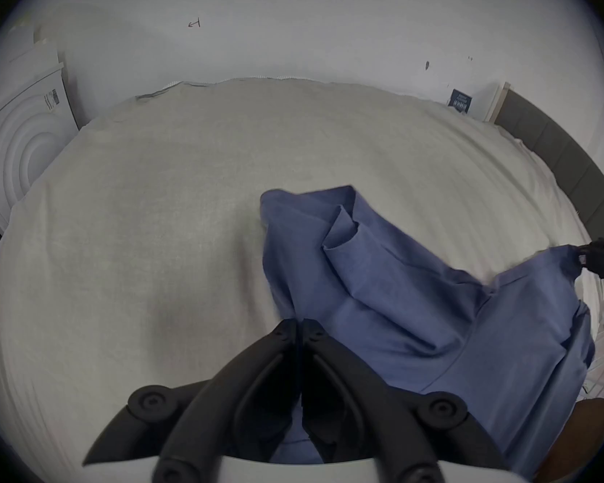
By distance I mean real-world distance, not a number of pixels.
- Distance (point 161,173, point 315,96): 0.40 metres.
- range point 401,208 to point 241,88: 0.53 metres.
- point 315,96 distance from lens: 0.42 metres.
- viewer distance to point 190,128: 0.28 metres.
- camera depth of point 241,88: 0.44 metres.
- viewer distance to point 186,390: 0.05 metres.
